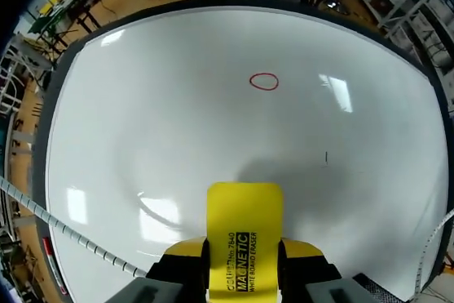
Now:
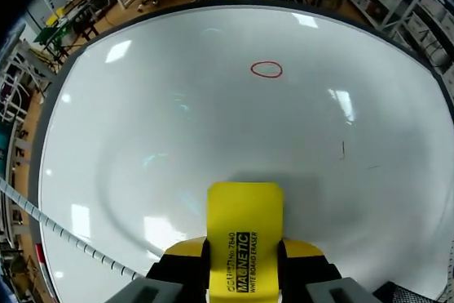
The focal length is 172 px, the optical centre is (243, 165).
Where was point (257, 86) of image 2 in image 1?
[253, 95]
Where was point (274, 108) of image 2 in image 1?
[268, 118]
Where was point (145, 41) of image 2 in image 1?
[143, 38]
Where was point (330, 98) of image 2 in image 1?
[322, 109]
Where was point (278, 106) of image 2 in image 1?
[272, 116]
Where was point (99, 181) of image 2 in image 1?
[101, 181]
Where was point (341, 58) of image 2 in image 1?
[337, 67]
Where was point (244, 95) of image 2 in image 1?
[240, 104]
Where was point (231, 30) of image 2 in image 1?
[230, 32]
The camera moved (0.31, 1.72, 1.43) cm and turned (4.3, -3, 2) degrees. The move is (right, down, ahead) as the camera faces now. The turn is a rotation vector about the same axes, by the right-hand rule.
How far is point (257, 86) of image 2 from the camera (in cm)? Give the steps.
Same point in image 1: (253, 95)
Lens distortion: too large to triangulate
Depth by eye ≈ 15.2 cm
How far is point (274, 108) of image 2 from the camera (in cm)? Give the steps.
Same point in image 1: (268, 118)
Lens distortion: small
Without the rotation = (268, 118) rotated by (-4.3, 3, -2) degrees = (275, 130)
Disparity in y = 130 − 108 = 22 px
Pixels from centre = 130 − 165 = -35 px
Depth = (focal length × move down − pixels from centre × move ahead) ÷ disparity = (172 × 1.72 − (-35) × 1.43) ÷ 22 = (295.84 − (-50.05)) ÷ 22 = 345.89 ÷ 22 = 15.7 cm
